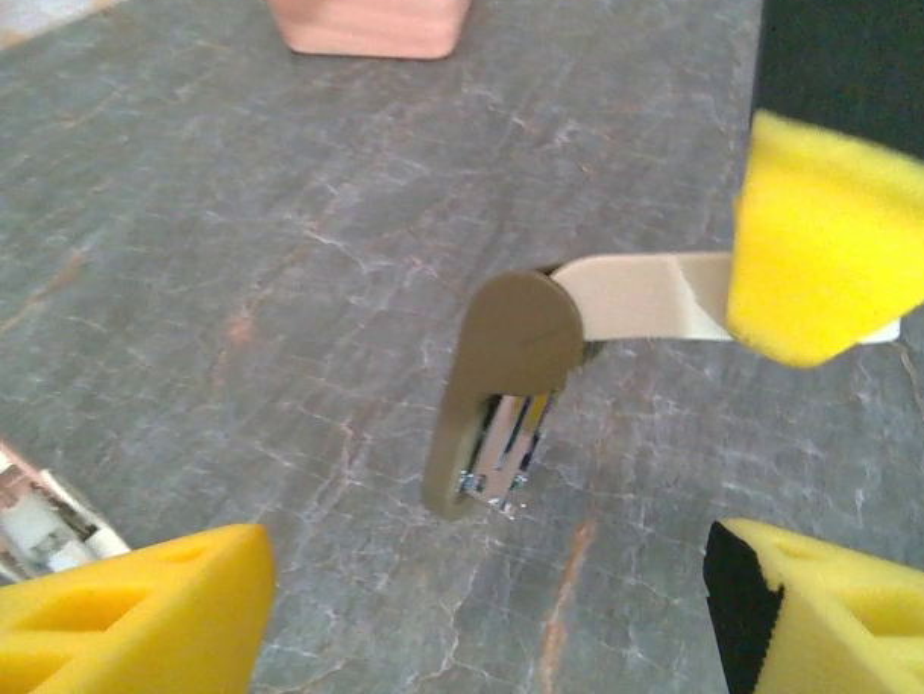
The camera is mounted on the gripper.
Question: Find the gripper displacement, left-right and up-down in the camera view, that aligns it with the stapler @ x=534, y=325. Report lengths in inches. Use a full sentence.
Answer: To line the gripper up with the stapler @ x=534, y=325, it should move 0.4 inches to the right and 0.9 inches up.

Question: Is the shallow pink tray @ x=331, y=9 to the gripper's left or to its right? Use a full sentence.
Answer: To line up with the shallow pink tray @ x=331, y=9, the gripper must shift left.

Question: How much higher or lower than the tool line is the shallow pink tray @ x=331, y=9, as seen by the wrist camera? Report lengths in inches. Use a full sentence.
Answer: The up/down offset of the shallow pink tray @ x=331, y=9 from the tool axis, in the gripper's frame, is 3.6 inches up.

